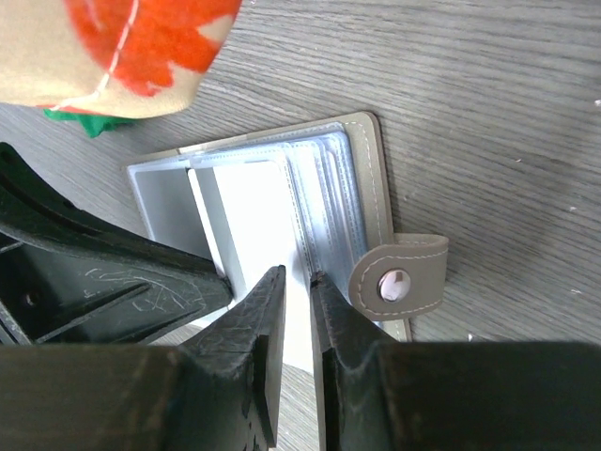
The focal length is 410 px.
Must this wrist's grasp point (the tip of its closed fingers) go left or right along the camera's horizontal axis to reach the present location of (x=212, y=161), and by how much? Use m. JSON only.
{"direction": "left", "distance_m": 0.034}

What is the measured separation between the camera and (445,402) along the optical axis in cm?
3.1

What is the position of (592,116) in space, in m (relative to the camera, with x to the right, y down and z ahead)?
(0.068, -0.026, 0.093)

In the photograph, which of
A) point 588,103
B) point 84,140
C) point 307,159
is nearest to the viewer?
point 588,103

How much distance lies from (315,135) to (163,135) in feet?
0.341

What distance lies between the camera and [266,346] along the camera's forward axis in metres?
0.083

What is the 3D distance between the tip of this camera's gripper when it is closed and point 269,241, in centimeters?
2.2

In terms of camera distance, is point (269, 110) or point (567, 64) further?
point (269, 110)

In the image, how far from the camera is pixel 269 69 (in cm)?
15.0

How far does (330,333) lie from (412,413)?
0.056 m

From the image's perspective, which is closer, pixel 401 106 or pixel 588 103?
pixel 588 103

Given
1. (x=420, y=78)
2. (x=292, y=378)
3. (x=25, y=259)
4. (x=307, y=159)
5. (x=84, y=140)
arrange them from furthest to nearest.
1. (x=84, y=140)
2. (x=292, y=378)
3. (x=25, y=259)
4. (x=307, y=159)
5. (x=420, y=78)

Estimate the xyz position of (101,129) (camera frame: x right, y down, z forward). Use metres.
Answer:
(-0.105, -0.051, 0.216)

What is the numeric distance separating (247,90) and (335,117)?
0.044 metres

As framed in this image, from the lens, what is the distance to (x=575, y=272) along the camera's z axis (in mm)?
107

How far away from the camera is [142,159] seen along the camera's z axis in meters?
0.229

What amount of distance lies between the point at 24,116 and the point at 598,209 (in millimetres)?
383

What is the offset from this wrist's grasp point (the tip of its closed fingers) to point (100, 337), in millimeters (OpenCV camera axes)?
(-87, 30, 31)

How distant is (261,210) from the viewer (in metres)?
0.158

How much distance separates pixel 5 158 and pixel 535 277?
0.208 metres

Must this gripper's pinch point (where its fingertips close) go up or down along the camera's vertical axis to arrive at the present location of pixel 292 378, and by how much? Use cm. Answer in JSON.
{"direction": "down", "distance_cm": 5.9}

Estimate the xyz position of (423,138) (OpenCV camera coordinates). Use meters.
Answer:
(0.037, -0.026, 0.121)

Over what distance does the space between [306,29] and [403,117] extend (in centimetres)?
4.5

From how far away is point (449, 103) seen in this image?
0.372ft

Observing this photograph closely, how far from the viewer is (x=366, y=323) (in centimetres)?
9.2

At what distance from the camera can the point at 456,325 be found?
0.135 meters
